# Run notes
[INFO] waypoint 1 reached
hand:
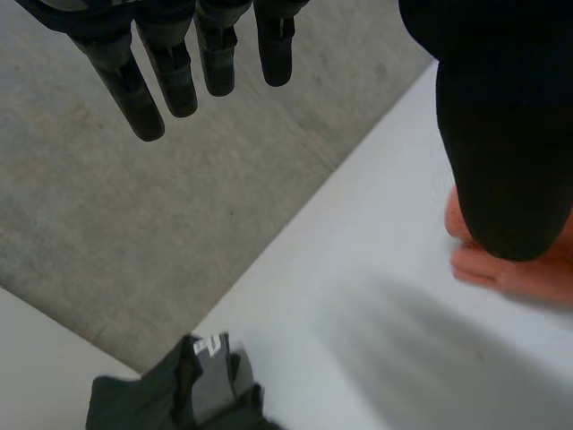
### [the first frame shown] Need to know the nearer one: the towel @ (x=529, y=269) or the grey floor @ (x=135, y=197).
The nearer one is the towel.

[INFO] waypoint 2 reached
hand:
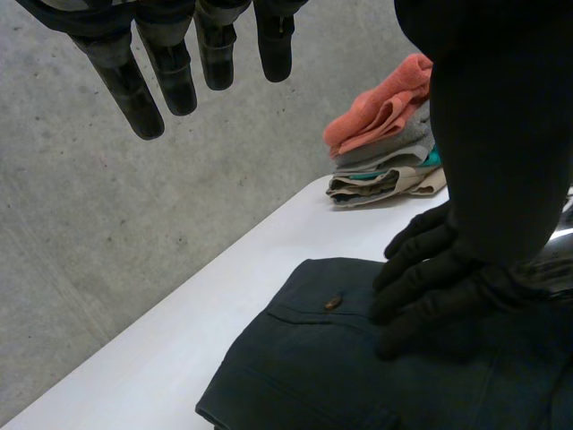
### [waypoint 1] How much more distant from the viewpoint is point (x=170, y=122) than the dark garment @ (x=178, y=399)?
Roughly 29.4 cm.

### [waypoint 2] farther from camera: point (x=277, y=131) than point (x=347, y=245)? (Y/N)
Y.

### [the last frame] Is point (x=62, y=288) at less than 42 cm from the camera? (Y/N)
N.

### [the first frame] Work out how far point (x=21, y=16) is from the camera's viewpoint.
Its depth is about 55.4 cm.

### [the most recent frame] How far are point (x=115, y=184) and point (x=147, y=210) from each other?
Looks like 7.5 cm.

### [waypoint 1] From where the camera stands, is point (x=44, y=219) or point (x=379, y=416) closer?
Should be point (x=379, y=416).

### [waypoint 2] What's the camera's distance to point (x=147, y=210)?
About 67.9 cm.

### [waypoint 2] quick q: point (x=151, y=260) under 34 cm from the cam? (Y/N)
N.

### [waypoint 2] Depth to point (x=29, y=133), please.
Around 56.1 cm.

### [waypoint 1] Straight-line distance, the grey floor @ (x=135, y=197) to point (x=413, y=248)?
About 50.1 cm, straight-line.

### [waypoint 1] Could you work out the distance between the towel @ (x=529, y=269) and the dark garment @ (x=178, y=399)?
Roughly 32.2 cm in a straight line.

